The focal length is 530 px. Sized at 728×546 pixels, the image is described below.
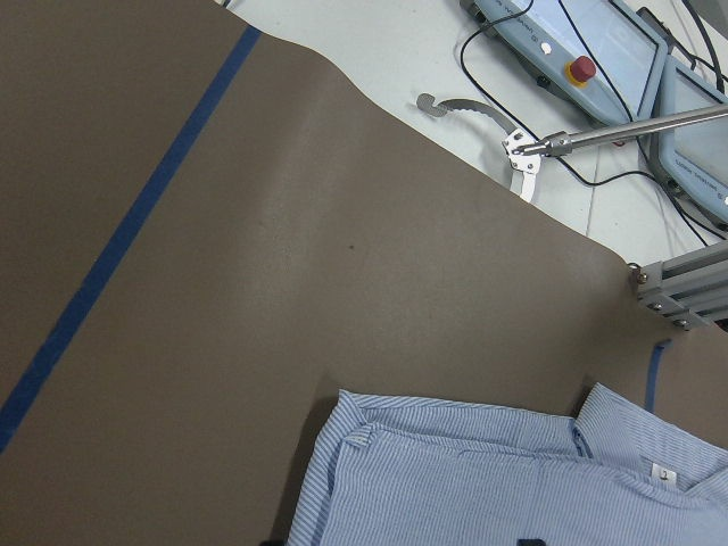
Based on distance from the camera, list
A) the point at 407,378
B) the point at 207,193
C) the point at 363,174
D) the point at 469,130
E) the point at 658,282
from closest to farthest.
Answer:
the point at 207,193 → the point at 407,378 → the point at 363,174 → the point at 658,282 → the point at 469,130

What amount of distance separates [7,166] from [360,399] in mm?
226

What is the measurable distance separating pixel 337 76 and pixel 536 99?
361 millimetres

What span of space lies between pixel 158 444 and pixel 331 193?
182 mm

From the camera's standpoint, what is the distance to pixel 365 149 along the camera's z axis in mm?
373

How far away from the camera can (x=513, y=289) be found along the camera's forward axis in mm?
396

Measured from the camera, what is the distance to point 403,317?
346 mm

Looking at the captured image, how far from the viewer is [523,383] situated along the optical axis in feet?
1.229

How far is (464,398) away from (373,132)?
19.6 cm

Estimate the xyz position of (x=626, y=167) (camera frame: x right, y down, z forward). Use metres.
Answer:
(0.342, -0.142, 0.692)

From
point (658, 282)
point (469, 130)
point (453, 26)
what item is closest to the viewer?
point (658, 282)

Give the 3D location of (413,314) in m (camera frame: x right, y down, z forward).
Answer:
(0.032, 0.026, 0.350)

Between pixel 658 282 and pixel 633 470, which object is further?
pixel 658 282

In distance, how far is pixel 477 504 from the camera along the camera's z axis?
0.329 meters

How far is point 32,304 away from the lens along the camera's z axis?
255 mm

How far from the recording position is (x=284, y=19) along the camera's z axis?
514mm

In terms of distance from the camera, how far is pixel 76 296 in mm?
265

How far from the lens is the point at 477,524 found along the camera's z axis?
0.324 meters

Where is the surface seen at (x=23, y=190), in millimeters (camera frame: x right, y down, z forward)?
(-173, -43, 268)

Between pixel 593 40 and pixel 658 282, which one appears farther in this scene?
pixel 593 40

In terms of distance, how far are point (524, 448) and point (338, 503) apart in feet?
0.464

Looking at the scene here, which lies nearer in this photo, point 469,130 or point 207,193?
point 207,193

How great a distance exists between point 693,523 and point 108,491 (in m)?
0.407
